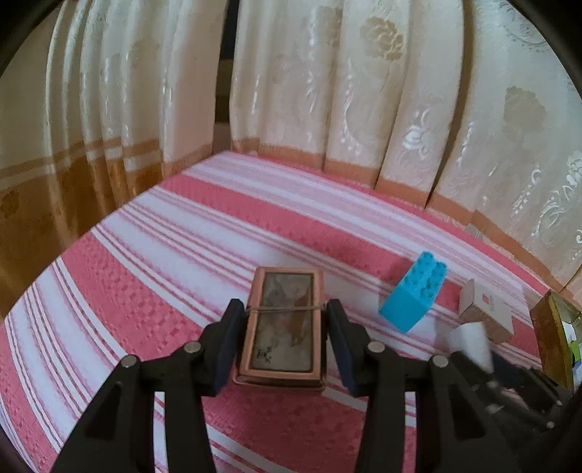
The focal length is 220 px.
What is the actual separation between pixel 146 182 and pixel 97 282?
1.330 ft

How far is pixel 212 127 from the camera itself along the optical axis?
35.9cm

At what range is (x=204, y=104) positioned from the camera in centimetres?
30.3

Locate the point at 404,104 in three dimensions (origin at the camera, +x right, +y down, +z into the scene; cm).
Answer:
(17.2, -20.7, 23.4)

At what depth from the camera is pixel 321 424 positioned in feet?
0.333

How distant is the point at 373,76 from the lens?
0.770 feet

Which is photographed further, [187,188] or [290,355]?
[187,188]

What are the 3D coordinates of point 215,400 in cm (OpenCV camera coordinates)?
(-4.2, 9.1, 10.6)

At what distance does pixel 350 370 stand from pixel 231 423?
8.4 centimetres

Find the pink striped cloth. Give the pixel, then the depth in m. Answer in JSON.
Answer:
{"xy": [182, 255], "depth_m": 0.191}

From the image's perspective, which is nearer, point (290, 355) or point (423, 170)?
point (290, 355)

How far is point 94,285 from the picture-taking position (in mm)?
146

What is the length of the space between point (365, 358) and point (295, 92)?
360mm

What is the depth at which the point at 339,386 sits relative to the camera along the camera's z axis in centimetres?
12.2

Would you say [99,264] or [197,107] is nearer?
[99,264]

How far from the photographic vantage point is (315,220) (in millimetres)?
257

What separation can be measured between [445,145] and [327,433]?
369 mm

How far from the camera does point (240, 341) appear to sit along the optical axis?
0.326 ft
